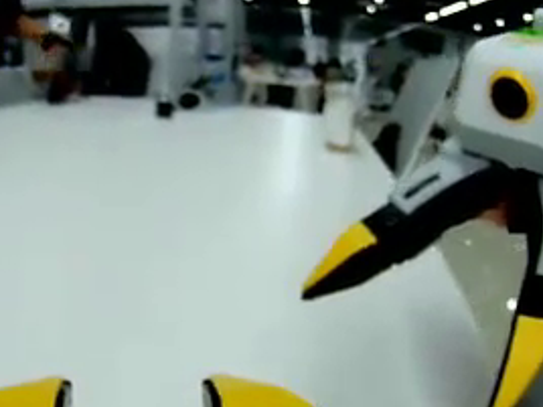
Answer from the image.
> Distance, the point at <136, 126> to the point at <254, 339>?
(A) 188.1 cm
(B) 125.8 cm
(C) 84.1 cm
(C)
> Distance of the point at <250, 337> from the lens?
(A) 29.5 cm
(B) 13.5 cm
(A)
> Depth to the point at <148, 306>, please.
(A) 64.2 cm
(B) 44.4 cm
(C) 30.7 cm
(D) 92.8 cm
(C)
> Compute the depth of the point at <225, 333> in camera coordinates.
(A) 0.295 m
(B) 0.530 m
(A)
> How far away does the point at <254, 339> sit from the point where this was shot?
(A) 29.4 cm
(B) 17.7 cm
(A)
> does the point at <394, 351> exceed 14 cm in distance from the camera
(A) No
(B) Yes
(B)
